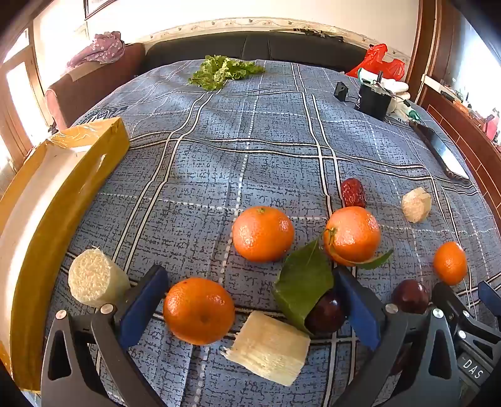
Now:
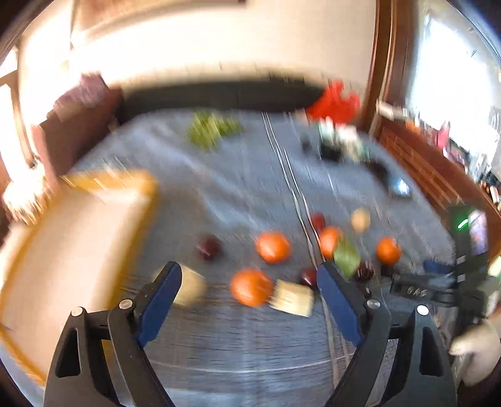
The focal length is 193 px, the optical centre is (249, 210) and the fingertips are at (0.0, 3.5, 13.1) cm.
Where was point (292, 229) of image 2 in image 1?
[308, 203]
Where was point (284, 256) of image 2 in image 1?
[274, 252]
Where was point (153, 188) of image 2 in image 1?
[115, 138]
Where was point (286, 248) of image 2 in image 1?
[282, 237]
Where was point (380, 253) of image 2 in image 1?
[442, 266]
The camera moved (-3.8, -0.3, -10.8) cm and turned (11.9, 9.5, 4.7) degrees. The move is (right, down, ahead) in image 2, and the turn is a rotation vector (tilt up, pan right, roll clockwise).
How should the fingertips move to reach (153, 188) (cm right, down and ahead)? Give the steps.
Match in image 1: (115, 138)
Lens distortion: too large to triangulate
Depth by eye ≈ 24.8 cm
Right of the camera ≈ -13.6 cm
Down from the camera ≈ -3.2 cm
From the fingertips = (right, down, depth) − fingertips = (-13.6, -3.2, 24.8) − (0.0, 3.5, 13.1) = (-13.6, -6.7, 11.7) cm
Between the fingers? no
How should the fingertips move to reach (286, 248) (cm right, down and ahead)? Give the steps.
Match in image 1: (282, 237)
Lens distortion: small
Corrected for the turn = (282, 237) rotated by (-11.9, -9.5, -4.7) degrees = (254, 277)
Disparity in x = 254 − 286 = -32 px
Pixels from centre = 254 − 249 = 5 px
Depth = (focal length × move right − pixels from centre × move ahead) / disparity = (193 × (-3.8) − 5 × (-10.8)) / (-32) = (-733.4 − (-54)) / (-32) = -679.4 / (-32) = 21.2 cm
Right of the camera ≈ 4.2 cm
Down from the camera ≈ 4.3 cm
From the fingertips = (right, down, depth) − fingertips = (4.2, 4.3, 21.2) − (0.0, 3.5, 13.1) = (4.2, 0.8, 8.1) cm
Between the fingers? no
